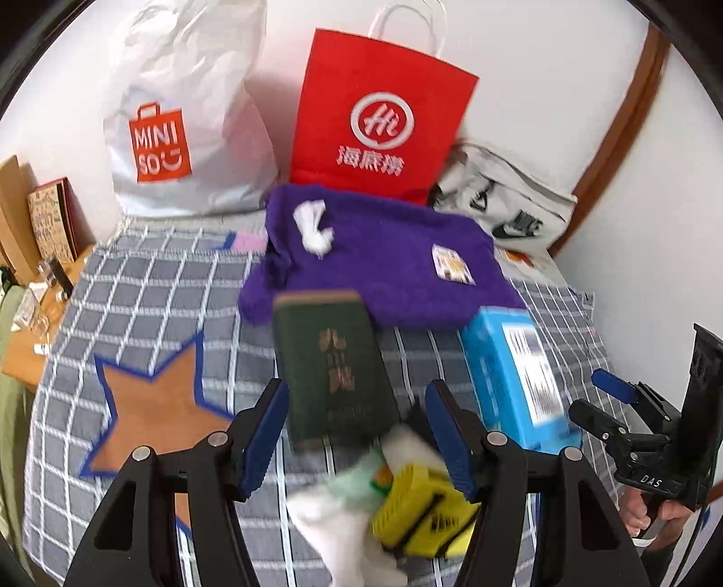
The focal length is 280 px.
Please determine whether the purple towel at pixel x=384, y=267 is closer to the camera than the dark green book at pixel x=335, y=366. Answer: no
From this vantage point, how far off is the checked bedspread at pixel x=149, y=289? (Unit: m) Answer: 0.25m
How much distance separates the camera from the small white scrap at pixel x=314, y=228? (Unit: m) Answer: 0.33m
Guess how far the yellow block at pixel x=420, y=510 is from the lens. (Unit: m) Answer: 0.15m
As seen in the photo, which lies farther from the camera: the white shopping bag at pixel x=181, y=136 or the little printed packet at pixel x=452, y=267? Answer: the little printed packet
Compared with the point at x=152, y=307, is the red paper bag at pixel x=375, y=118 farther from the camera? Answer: yes
